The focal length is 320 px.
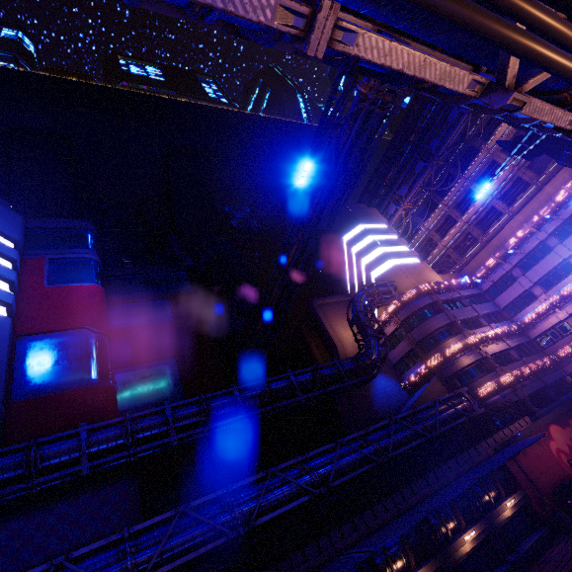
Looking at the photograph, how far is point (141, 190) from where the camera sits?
216 ft

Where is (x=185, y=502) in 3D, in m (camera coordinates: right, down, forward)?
(-8.33, 17.81, 25.95)

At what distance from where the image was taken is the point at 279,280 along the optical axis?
1147 inches

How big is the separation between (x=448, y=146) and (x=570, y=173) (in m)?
16.7

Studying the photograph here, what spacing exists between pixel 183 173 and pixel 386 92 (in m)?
52.5

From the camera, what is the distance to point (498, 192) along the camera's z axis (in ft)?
155

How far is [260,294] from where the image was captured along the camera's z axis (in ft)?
149

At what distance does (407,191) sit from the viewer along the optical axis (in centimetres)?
5406

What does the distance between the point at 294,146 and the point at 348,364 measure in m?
60.1

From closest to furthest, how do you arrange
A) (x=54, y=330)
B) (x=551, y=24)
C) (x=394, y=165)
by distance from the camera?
1. (x=551, y=24)
2. (x=54, y=330)
3. (x=394, y=165)

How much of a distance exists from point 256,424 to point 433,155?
157ft

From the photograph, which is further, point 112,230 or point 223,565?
point 112,230

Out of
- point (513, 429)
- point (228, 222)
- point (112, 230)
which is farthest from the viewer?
point (228, 222)

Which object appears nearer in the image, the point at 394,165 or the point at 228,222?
the point at 394,165

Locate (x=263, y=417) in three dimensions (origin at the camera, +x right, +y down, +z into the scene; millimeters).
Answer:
(-1820, 10321, 24919)

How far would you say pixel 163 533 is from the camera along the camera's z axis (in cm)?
1540

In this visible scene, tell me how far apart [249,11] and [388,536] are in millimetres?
19890

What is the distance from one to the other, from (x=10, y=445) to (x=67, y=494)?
15.9 ft

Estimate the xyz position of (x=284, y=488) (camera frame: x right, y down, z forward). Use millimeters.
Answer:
(-134, 11278, 17726)

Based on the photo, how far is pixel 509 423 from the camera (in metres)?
28.7

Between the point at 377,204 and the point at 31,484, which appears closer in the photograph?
the point at 31,484

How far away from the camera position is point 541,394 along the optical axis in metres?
33.1

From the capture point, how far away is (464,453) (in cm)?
2489
